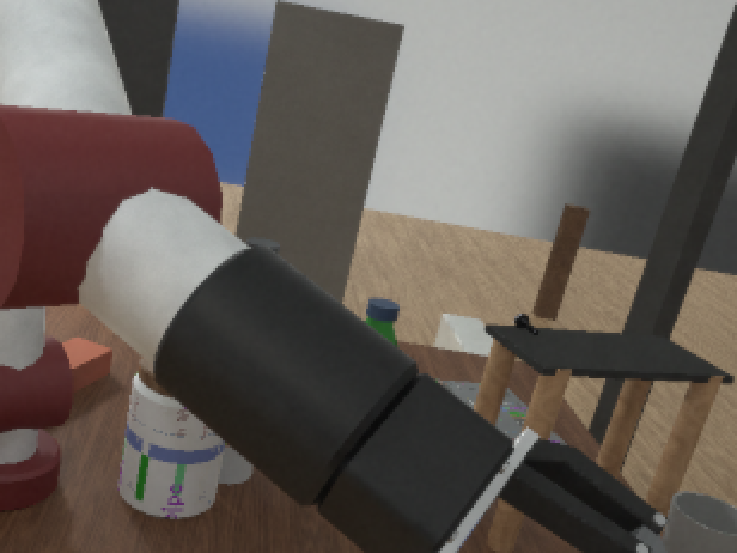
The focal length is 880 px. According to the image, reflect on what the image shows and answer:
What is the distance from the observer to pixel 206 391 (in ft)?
1.012

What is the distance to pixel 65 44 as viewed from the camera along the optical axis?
1.302 ft

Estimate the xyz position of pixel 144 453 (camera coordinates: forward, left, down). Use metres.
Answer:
(0.713, 0.188, 0.148)

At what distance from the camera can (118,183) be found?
0.324 m

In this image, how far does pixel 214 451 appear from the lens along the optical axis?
731mm

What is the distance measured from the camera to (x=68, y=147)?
0.314 metres

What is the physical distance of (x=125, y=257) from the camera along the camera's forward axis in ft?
1.041

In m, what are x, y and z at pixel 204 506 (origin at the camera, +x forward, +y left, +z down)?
(0.746, 0.144, 0.201)

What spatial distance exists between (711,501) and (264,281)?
25.65 inches

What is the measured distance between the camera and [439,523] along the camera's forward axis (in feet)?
0.956

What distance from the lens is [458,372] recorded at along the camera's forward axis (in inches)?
48.73

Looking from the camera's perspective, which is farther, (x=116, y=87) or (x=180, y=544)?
(x=180, y=544)

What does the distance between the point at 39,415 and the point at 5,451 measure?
0.137 ft

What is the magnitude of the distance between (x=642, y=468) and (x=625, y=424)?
1.791 m

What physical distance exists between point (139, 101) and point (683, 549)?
2124 millimetres
